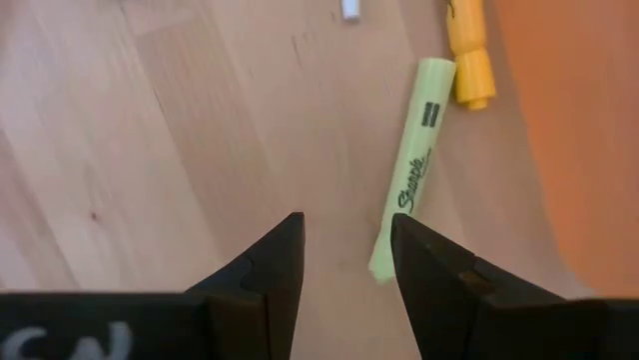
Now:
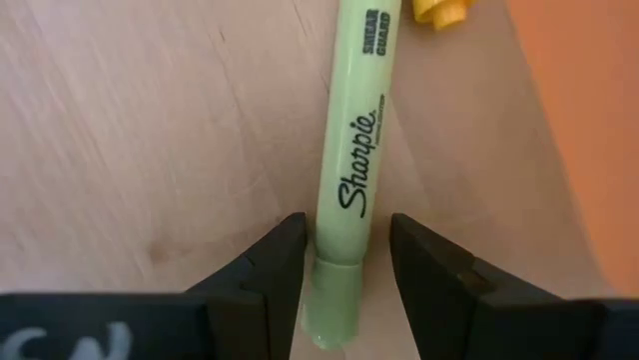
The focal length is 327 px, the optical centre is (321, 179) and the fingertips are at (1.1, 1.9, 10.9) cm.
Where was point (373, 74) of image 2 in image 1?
[426, 137]
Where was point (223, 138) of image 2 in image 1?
[336, 159]
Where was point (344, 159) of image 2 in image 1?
[404, 181]
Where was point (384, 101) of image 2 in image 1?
[431, 152]
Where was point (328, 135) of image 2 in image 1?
[396, 166]
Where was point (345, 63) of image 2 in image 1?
[411, 128]
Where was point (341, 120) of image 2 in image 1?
[405, 159]
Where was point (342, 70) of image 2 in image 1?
[409, 131]
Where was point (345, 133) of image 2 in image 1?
[406, 167]
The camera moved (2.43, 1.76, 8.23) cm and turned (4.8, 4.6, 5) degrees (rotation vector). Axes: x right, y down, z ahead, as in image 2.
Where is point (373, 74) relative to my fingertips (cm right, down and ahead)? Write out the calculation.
Same point in image 1: (426, 137)
Lens distortion: small
With the camera's turn undone = (426, 137) rotated by (-4.8, -4.6, -5) degrees = (394, 158)
Disparity in y = 158 - 74 = 84 px
Pixels from centre = 158 - 179 = -21 px
Depth = (focal length × move down - pixels from centre × move ahead) / disparity = (327 × 1.76 - (-21) × 8.23) / 84 = (575.52 - (-172.83)) / 84 = 748.35 / 84 = 8.9 cm
Right of the camera = (x - centre x) × depth / focal length = (373 - 321) × 8.9 / 327 = 1.4 cm
Down from the camera = (y - centre y) × depth / focal length = (74 - 179) × 8.9 / 327 = -2.9 cm
Offset = (right, down, depth) - fingertips = (1.4, -2.9, 8.9) - (1.1, 1.9, 10.9) = (0.3, -4.8, -2.0) cm
Between the fingers? no
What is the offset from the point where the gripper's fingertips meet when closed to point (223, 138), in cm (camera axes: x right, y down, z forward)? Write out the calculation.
Same point in image 1: (336, 159)
Lens distortion: small
With the camera's turn undone = (336, 159) rotated by (-4.8, -4.6, -5) degrees = (309, 186)
Disparity in x = 309 - 223 = 86 px
Pixels from centre = 309 - 321 = -12 px
Depth = (focal length × move right - pixels from centre × move ahead) / disparity = (327 × 2.43 - (-12) × 8.23) / 86 = (794.61 - (-98.76)) / 86 = 893.37 / 86 = 10.4 cm
Right of the camera = (x - centre x) × depth / focal length = (223 - 321) × 10.4 / 327 = -3.1 cm
Down from the camera = (y - centre y) × depth / focal length = (138 - 179) × 10.4 / 327 = -1.3 cm
Offset = (right, down, depth) - fingertips = (-3.1, -1.3, 10.4) - (1.1, 1.9, 10.9) = (-4.2, -3.2, -0.5) cm
Between the fingers? no
